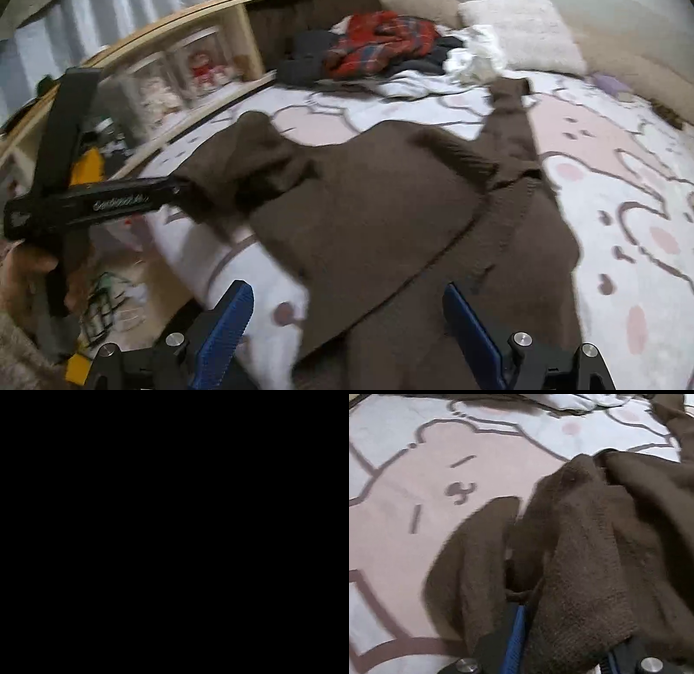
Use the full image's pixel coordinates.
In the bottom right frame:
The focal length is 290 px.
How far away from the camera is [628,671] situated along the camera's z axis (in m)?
0.074

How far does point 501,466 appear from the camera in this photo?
1.064 feet

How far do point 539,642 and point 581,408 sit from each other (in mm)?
455

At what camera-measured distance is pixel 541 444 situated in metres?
0.369

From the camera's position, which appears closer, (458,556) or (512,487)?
(458,556)

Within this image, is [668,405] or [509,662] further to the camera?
[668,405]

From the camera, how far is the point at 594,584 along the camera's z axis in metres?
0.104

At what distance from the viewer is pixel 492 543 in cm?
19.0

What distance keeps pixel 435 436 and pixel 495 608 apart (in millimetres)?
289

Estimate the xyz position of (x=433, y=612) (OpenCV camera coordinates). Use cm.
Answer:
(-6.4, 5.5, 19.2)

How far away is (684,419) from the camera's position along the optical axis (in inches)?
17.09

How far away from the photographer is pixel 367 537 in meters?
0.233

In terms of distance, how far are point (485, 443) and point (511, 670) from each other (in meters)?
0.322

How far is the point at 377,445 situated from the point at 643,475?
0.334m

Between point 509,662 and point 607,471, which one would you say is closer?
point 509,662

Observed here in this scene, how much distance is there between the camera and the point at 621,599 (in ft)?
0.322

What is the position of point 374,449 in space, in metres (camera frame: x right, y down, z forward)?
(-0.199, -0.112, 0.333)
